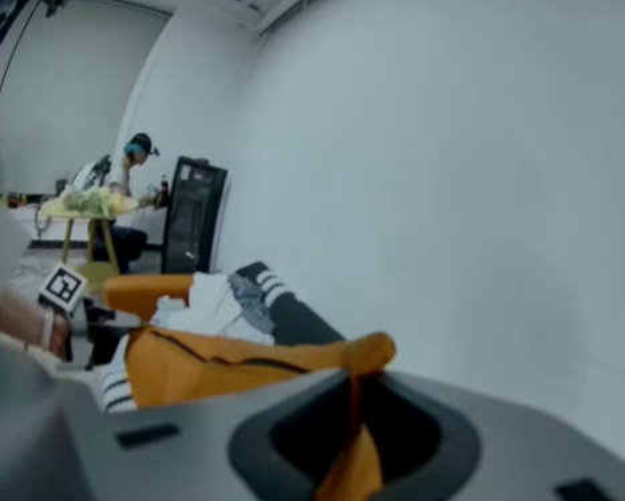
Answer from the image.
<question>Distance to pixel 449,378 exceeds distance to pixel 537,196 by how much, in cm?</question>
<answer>Around 9.0 centimetres deeper.</answer>
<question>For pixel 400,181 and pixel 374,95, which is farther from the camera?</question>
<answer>Probably pixel 374,95.</answer>
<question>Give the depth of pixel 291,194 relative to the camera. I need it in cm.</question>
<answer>About 87.0 centimetres.</answer>
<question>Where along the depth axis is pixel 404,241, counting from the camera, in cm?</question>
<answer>Looks like 45.7 centimetres.</answer>
